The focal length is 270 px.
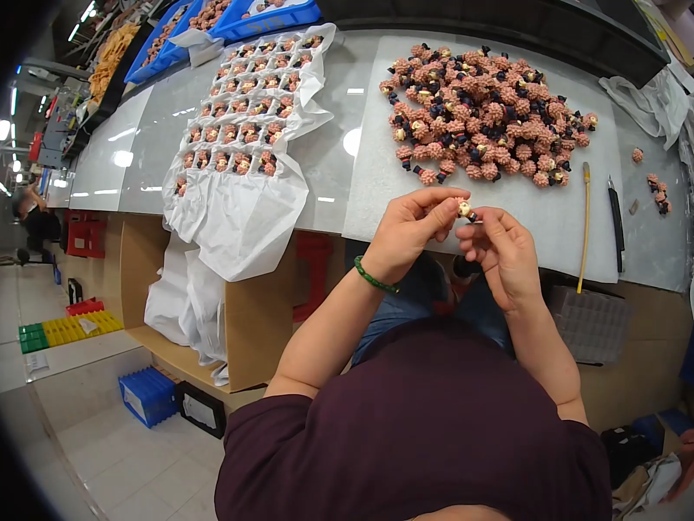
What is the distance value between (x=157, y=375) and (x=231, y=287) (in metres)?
1.688

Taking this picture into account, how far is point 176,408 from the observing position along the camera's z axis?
4.314ft

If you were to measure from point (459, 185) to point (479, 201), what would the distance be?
32 mm

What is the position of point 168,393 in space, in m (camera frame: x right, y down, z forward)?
(-1.220, 0.864, 1.320)

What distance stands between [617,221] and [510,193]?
0.177m

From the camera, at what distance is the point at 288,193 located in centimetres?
34.2

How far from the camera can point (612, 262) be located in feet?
0.739

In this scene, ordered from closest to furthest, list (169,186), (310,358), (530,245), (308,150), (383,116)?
1. (530,245)
2. (310,358)
3. (383,116)
4. (308,150)
5. (169,186)

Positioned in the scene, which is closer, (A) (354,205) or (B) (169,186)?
(A) (354,205)

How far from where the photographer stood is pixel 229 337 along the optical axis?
456mm

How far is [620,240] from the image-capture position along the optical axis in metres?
0.216

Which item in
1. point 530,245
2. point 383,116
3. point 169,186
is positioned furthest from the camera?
point 169,186

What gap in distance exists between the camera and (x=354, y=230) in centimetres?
33.5

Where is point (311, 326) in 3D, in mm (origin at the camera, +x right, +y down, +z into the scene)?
(-41, 74, 294)

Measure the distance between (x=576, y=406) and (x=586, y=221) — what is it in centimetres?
24.2

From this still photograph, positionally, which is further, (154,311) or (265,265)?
(154,311)

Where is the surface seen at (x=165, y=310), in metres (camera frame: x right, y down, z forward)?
(-0.483, 0.129, 0.575)

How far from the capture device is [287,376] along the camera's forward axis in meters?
0.301

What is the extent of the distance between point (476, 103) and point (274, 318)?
0.522 metres

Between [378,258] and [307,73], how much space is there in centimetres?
26.8

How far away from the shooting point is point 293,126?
0.323 m

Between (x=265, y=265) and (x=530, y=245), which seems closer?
(x=530, y=245)

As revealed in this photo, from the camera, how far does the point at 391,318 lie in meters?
0.486
